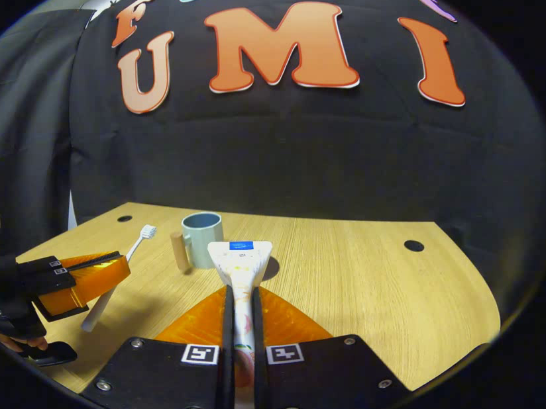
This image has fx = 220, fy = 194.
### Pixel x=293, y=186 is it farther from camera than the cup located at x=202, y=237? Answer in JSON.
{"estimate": true}

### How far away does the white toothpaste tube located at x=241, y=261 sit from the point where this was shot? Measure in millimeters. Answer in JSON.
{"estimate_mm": 153}

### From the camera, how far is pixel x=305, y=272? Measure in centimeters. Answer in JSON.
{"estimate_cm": 36.2}

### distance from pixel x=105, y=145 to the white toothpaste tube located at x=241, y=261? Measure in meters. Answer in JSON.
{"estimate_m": 0.823}

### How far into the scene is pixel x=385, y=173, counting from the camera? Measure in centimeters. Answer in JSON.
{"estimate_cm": 45.6}

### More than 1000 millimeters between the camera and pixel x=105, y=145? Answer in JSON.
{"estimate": false}

